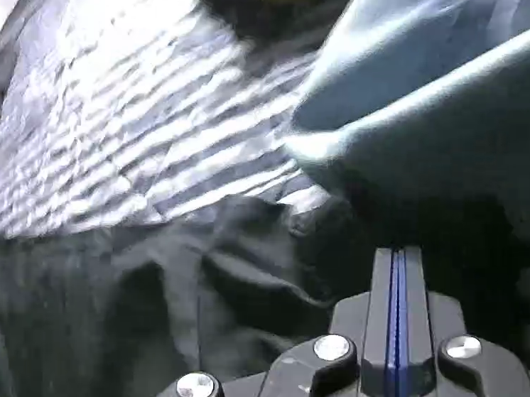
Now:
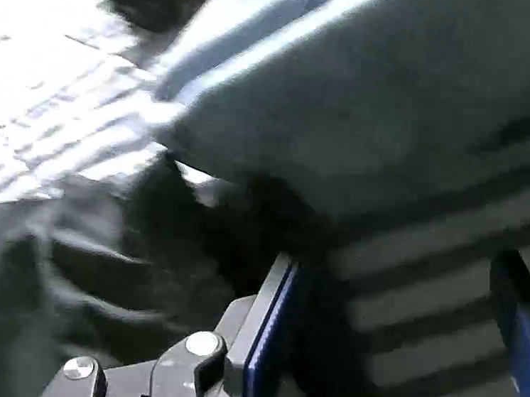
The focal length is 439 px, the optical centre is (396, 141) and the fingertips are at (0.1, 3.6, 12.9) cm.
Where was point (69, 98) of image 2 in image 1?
[174, 112]
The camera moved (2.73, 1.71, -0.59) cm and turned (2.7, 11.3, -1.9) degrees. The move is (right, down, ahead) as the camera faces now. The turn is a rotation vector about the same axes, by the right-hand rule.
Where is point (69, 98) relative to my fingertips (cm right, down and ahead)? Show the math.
Same point in image 1: (174, 112)
Lens distortion: too large to triangulate
Depth by eye ≈ 24.0 cm
Right of the camera ≈ -22.6 cm
Down from the camera ≈ -2.9 cm
Offset = (right, down, depth) − fingertips = (-22.6, -2.9, 24.0) − (0.1, 3.6, 12.9) = (-22.7, -6.5, 11.1) cm
Between the fingers? no
